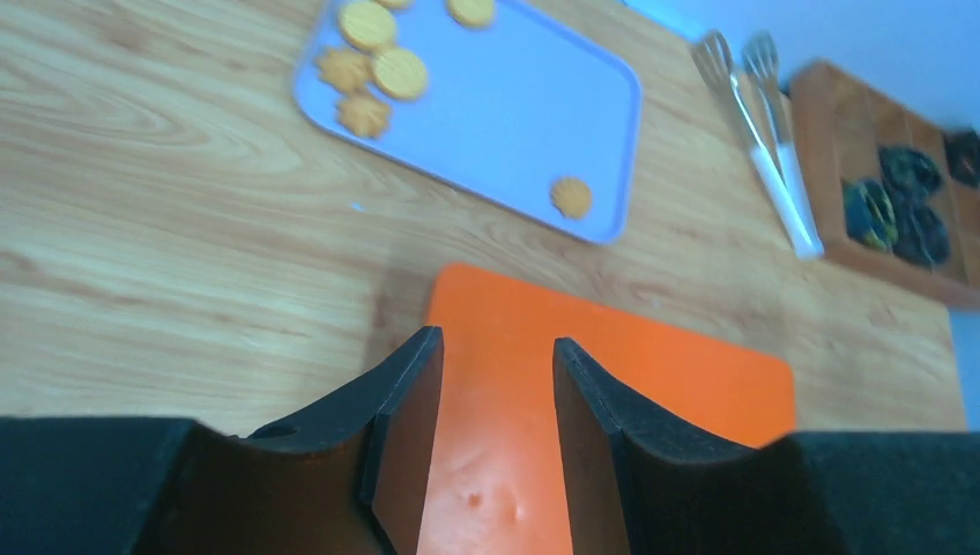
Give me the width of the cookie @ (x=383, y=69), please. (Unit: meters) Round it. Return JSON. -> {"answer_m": 0.05}
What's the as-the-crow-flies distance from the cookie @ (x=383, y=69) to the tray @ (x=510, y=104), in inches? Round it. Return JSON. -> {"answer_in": 5}
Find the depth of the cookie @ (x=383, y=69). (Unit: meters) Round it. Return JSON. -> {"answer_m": 0.41}
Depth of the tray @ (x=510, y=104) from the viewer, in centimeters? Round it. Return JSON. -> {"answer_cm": 47}
